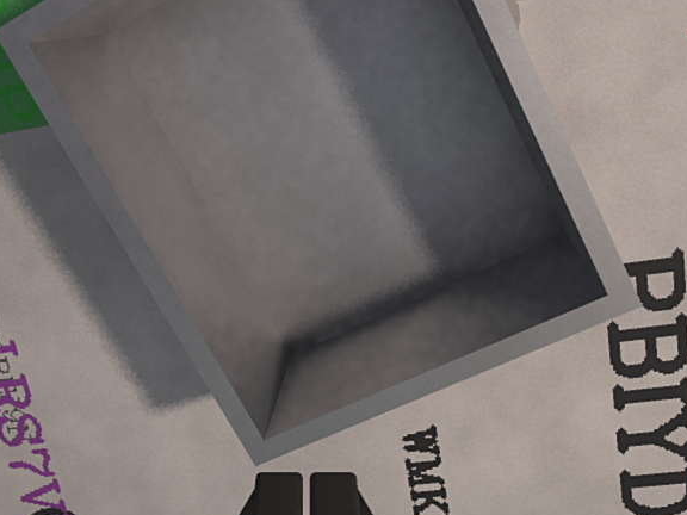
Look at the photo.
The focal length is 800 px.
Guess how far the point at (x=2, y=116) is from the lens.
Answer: ~26.7 centimetres.
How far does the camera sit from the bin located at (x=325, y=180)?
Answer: ~26.2 centimetres.
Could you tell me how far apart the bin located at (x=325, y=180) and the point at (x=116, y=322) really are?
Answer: ~9.4 centimetres.
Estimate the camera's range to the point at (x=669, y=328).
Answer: ~27.2 centimetres.
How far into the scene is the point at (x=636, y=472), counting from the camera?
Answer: ~28.9 centimetres.
